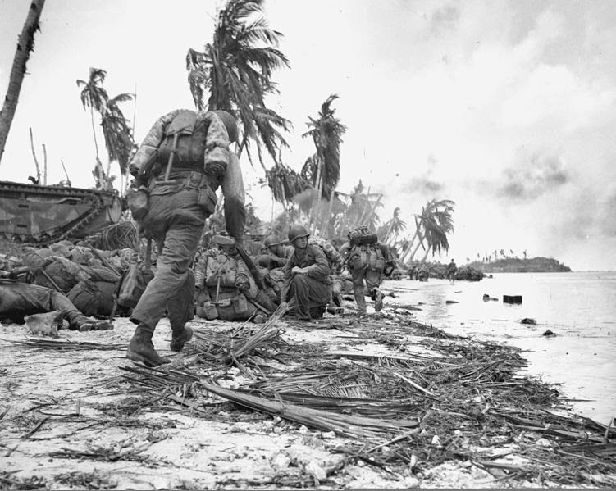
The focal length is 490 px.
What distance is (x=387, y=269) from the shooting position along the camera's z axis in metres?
9.25

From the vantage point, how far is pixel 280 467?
1.64 m

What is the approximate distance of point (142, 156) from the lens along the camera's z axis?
3447mm

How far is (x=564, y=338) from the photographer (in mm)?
6102

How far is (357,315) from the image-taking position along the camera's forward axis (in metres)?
7.73

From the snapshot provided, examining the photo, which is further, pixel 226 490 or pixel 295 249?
pixel 295 249

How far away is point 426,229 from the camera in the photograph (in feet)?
185

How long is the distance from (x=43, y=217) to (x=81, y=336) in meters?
13.2

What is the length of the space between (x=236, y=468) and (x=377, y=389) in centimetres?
124

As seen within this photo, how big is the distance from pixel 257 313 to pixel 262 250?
3.60 m

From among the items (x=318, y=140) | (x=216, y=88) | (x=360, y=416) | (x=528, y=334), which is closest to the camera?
(x=360, y=416)

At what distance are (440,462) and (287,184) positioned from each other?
69.9 ft

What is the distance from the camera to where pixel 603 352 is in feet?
15.9

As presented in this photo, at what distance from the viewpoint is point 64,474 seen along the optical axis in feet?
4.98

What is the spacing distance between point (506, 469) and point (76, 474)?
140cm

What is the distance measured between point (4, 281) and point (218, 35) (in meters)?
13.0

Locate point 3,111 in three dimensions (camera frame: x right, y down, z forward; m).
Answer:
(-2.61, -1.15, 4.18)

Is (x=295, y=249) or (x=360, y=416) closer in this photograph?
(x=360, y=416)

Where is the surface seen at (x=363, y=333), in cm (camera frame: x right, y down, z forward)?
(64, 100, 557)

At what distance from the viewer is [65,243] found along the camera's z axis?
33.3 ft

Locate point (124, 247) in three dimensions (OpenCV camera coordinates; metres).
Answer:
(-5.59, 0.05, 14.82)

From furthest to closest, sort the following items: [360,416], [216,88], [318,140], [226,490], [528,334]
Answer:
[318,140] → [216,88] → [528,334] → [360,416] → [226,490]

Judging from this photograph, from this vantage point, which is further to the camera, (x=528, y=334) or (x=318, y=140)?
(x=318, y=140)
